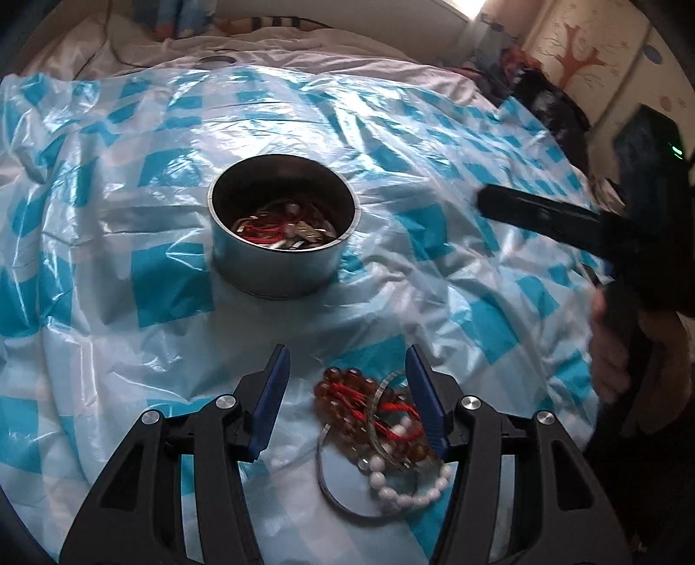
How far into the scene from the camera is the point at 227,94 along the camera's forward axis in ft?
1.058

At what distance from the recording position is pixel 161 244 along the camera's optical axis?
15.4 cm

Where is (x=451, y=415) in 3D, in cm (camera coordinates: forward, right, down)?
(7.2, 3.4, 4.2)

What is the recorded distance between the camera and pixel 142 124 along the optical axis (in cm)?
22.5

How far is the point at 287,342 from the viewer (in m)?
0.159

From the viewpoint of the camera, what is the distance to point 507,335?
19.6 cm

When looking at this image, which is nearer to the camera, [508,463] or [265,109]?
[508,463]

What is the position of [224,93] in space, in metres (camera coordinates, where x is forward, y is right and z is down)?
(0.322, -0.197, -0.309)

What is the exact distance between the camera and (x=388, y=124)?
369 millimetres

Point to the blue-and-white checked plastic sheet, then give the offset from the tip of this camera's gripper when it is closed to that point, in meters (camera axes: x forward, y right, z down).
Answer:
[130,283], offset (0.005, -0.143, -0.034)

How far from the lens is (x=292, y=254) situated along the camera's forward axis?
0.139 metres

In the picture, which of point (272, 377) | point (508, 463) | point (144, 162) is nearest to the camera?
point (272, 377)

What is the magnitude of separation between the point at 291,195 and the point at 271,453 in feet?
0.587

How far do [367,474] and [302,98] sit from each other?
501 mm

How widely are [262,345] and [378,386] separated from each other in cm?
7.4

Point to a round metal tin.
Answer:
(282, 243)

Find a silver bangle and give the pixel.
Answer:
(377,431)

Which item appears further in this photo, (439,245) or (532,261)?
(532,261)

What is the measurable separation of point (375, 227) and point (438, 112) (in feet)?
1.722

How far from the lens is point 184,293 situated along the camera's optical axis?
6.02 inches
